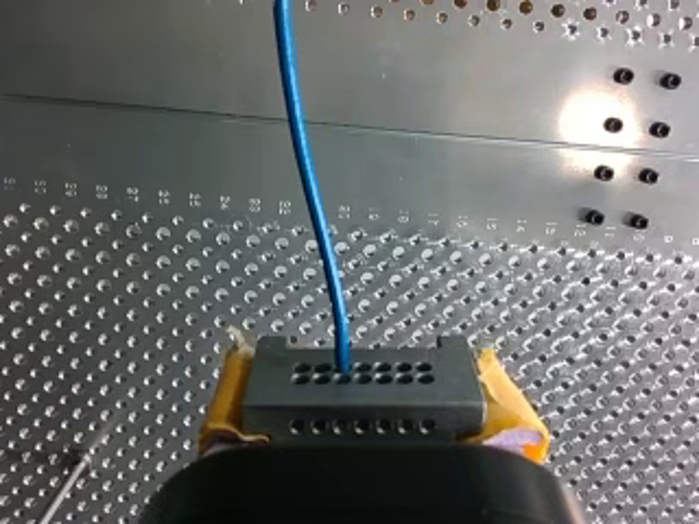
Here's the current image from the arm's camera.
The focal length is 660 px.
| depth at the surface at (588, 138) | 0.43 m |
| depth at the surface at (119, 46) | 0.41 m |
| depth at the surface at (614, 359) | 0.47 m |
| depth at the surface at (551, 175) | 0.43 m |
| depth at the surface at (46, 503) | 0.50 m |
